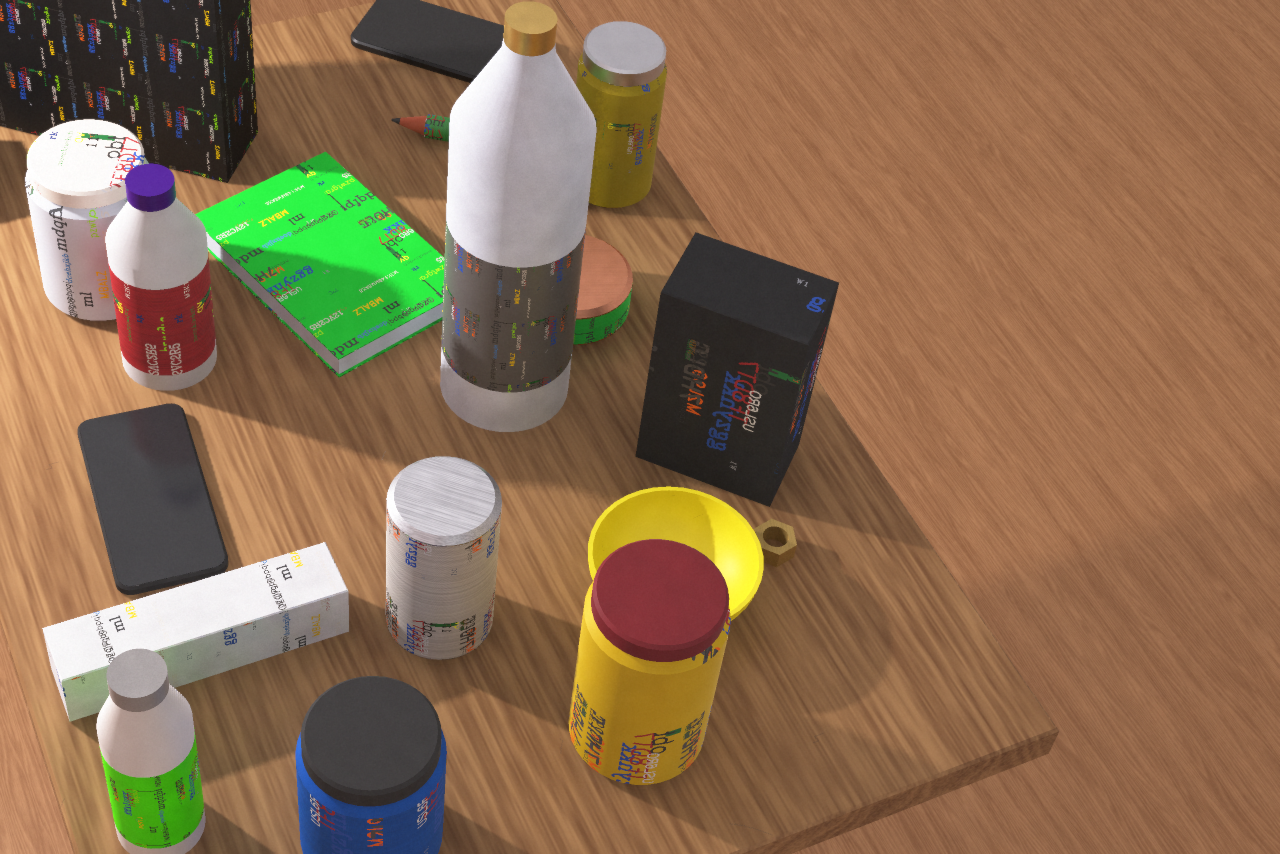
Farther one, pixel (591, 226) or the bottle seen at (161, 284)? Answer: Of pixel (591, 226) and the bottle seen at (161, 284), the one sitting further away is pixel (591, 226).
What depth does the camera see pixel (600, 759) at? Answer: Seen from the camera, pixel (600, 759) lies at a depth of 1147 millimeters.
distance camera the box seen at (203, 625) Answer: Seen from the camera, the box seen at (203, 625) lies at a depth of 1153 millimeters.
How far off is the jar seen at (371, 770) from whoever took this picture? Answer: Measured from the camera, the jar seen at (371, 770) is 1025 millimeters away.
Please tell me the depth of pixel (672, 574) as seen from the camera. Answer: Looking through the camera, pixel (672, 574) is about 1089 millimeters away.
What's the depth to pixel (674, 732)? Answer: Pixel (674, 732) appears at a camera distance of 1119 millimeters.
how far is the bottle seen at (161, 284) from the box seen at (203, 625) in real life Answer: The 3D distance between the box seen at (203, 625) and the bottle seen at (161, 284) comes to 233 millimeters.
